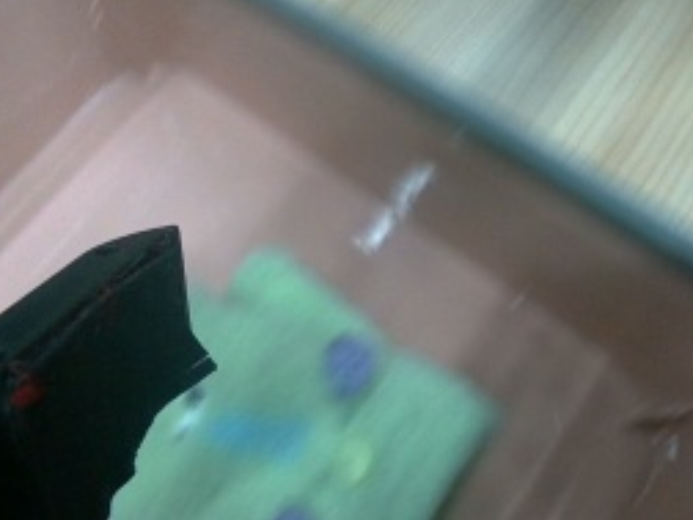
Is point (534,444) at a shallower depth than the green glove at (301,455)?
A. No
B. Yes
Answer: A
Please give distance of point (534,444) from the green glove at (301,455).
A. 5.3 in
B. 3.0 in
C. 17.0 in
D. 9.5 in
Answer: B
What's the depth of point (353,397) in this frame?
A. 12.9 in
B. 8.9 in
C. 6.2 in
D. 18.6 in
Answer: C
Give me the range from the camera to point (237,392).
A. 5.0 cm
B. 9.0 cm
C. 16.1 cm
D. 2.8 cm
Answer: C
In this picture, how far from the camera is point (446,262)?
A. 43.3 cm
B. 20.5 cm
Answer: B
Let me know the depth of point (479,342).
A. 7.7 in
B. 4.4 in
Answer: A
